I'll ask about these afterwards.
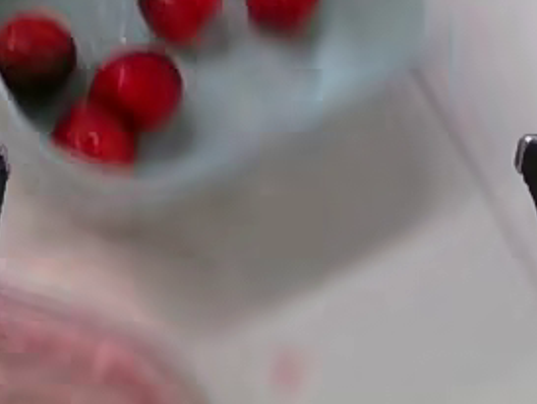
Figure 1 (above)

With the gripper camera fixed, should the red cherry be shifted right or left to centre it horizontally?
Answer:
Right.
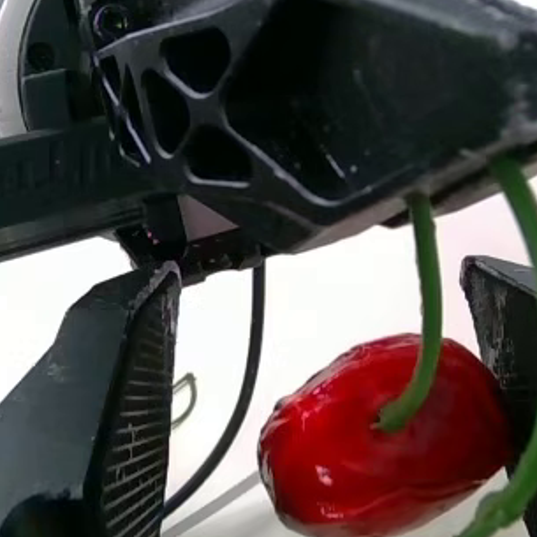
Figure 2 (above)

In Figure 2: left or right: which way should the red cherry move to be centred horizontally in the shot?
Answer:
Left.
